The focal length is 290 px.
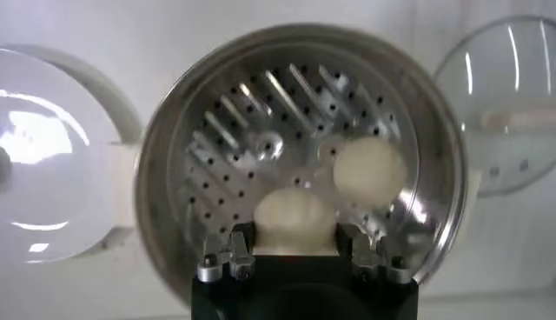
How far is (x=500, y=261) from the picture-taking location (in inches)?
21.83

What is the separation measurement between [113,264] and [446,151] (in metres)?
0.528

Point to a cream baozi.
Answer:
[294,220]

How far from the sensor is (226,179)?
315mm

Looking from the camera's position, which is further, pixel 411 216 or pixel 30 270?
pixel 30 270

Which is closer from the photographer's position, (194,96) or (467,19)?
(194,96)

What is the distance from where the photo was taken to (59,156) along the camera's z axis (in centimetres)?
42.7

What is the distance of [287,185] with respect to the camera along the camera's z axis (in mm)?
318

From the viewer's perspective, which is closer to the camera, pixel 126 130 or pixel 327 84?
pixel 327 84

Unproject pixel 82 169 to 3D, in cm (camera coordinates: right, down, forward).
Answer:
(-30.5, 1.2, 43.2)

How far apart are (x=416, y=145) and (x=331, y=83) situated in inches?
4.46

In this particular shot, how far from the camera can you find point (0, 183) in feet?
1.416

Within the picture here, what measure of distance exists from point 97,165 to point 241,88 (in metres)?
0.289

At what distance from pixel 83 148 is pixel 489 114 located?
2.053 feet

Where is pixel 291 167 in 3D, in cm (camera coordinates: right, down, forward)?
(1.1, 0.7, 31.5)

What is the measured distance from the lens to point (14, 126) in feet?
1.350

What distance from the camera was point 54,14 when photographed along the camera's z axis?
381 mm

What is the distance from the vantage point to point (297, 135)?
0.307 metres
